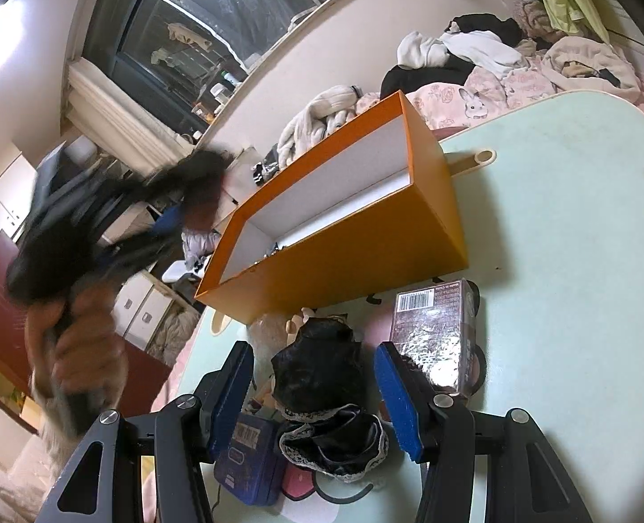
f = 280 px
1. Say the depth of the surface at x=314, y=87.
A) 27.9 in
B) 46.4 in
B
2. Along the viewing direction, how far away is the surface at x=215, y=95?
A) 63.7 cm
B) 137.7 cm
B
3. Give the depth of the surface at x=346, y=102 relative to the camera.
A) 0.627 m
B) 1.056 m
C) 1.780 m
B
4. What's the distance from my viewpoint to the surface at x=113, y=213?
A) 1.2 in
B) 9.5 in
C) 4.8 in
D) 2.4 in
C
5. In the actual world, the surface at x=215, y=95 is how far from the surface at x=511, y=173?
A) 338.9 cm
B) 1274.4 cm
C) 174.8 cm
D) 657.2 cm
C
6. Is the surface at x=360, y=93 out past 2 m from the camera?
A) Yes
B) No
B
